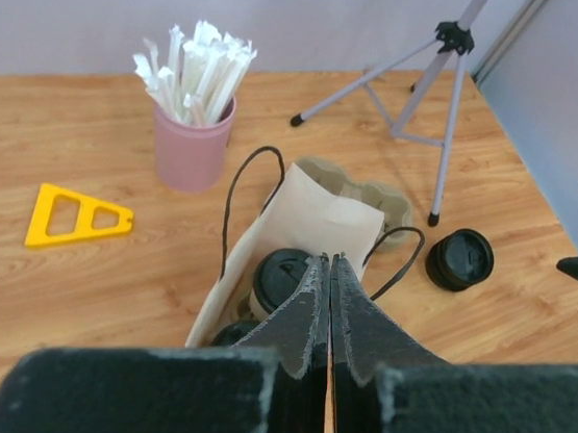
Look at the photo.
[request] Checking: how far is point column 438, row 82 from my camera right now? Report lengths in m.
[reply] 1.025 meters, roughly.
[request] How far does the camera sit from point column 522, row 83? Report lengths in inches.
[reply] Close to 39.1 inches.
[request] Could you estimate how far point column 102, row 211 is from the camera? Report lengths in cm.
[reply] Point column 102, row 211 sits about 67.2 centimeters away.
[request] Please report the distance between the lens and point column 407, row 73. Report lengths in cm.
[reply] Approximately 101.6 centimeters.
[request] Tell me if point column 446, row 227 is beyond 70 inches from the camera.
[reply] no
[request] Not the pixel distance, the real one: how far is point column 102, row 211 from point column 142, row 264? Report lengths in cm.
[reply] It's about 9.8 centimeters.
